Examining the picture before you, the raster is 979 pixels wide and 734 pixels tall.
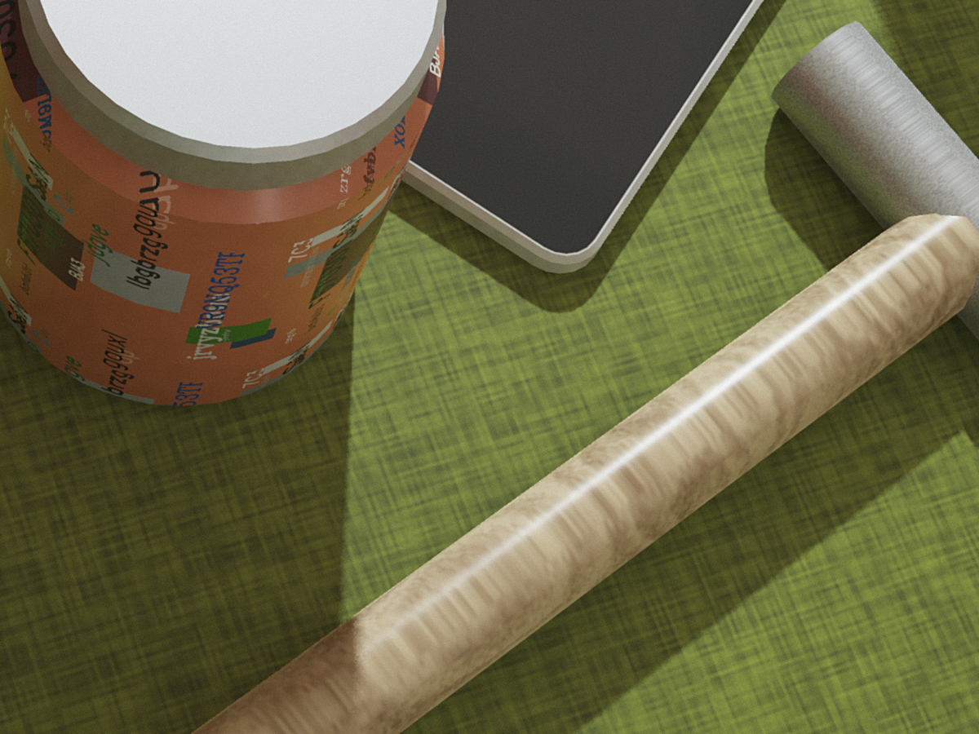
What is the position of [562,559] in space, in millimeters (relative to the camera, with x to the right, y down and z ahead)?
(15, 40, 542)

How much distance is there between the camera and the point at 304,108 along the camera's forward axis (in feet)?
1.522

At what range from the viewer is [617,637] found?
565 mm

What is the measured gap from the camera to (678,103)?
1.999 feet

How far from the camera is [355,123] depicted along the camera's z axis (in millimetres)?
465

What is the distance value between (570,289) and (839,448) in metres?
0.071

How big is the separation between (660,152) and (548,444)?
76 mm

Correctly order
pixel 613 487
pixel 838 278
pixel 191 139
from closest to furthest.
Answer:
1. pixel 191 139
2. pixel 613 487
3. pixel 838 278

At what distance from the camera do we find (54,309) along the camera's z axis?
0.530m

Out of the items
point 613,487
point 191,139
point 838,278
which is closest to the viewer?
point 191,139

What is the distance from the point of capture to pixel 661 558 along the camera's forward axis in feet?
1.883

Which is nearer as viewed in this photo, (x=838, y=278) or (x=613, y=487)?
(x=613, y=487)

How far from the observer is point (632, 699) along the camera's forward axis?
560 millimetres

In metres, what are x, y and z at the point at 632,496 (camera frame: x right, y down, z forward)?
(0.030, 0.027, 0.550)

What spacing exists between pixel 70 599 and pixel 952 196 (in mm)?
217

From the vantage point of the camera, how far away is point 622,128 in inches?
23.76

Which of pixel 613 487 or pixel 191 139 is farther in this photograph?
pixel 613 487

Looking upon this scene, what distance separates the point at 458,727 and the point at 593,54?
16.3 cm

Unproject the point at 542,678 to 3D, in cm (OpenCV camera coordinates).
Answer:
(1.1, 6.6, 55.8)

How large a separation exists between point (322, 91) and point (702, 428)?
5.32 inches

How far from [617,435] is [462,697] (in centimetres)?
6.4

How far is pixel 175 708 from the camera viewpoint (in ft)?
1.764
